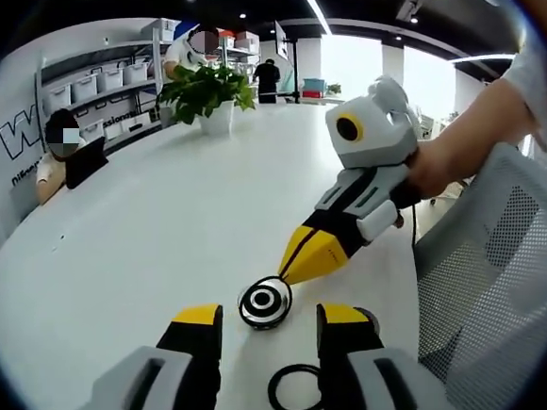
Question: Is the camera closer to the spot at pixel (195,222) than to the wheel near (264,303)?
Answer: No

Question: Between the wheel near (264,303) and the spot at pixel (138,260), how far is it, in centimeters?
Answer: Estimated: 17.9 cm.

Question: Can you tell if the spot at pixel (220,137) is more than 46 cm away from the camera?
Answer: Yes

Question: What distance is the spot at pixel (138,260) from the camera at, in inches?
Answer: The spot at pixel (138,260) sits about 8.2 in away.

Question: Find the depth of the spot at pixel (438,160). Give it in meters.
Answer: It's about 0.145 m away.

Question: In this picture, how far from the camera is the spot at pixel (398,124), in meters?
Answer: I'd say 0.132 m.

